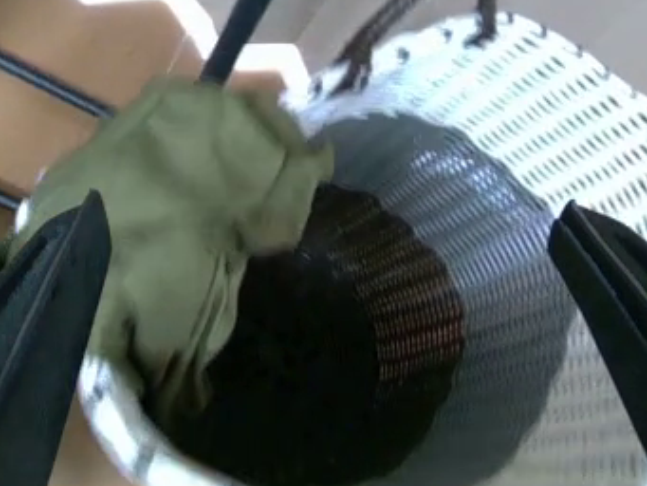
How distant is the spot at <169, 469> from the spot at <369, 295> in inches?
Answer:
21.8 inches.
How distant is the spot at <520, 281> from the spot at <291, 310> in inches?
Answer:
11.2 inches.
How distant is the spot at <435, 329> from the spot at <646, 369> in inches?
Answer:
25.4 inches.
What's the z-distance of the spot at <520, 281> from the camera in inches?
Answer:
26.0 inches.
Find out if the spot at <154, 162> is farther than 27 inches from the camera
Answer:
No.
